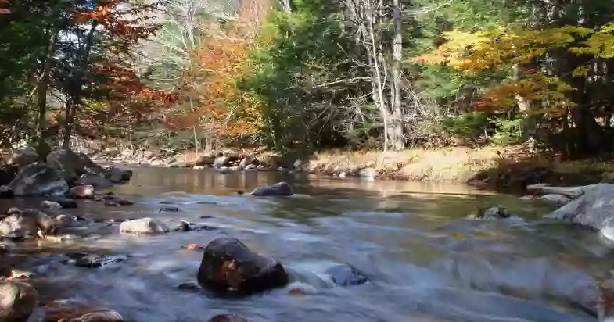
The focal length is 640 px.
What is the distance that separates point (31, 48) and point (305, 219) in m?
6.09

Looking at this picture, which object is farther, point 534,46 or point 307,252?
point 534,46

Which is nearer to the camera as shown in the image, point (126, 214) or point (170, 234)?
point (170, 234)

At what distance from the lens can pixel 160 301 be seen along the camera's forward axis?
14.4ft

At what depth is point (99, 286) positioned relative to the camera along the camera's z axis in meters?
4.61

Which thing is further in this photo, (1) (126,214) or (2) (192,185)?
(2) (192,185)

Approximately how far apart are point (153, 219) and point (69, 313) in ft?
11.6

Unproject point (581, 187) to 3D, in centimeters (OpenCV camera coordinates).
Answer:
(429, 42, 1033)

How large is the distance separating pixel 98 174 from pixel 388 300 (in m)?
11.2

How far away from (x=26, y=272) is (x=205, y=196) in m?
6.82

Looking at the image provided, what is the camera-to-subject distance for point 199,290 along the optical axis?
15.4ft

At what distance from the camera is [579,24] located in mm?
13518

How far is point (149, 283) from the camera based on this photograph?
4.79 metres

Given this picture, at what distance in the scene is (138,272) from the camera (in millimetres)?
5096

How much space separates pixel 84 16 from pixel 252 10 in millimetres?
20438

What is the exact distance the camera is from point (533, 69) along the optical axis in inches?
550

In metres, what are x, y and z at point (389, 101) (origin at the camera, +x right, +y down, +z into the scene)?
(2.68, -1.96, 21.24)

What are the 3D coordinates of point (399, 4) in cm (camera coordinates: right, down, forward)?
(286, -488, 2012)

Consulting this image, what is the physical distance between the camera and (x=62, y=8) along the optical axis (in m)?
11.9

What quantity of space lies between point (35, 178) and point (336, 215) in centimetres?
514

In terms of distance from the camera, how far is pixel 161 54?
1281 inches

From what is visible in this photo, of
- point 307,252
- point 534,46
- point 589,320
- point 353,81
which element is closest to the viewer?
point 589,320

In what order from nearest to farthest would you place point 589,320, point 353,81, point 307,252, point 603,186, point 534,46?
point 589,320 → point 307,252 → point 603,186 → point 534,46 → point 353,81
